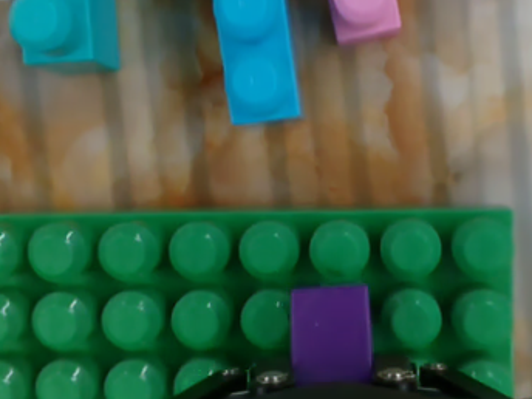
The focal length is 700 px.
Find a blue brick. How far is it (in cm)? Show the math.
Location: (271, 87)
Opposite edges: (216, 16), (285, 5)
Size in the image = √((285 - 216)² + (16 - 5)²) = 70 px
True size ≈ 3.1 cm
Depth = focal length · true size / size in the image = 700 · 3.1 / 70 = 31.0 cm
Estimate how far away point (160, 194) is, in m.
0.354
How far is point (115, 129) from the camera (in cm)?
35.3
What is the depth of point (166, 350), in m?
0.328
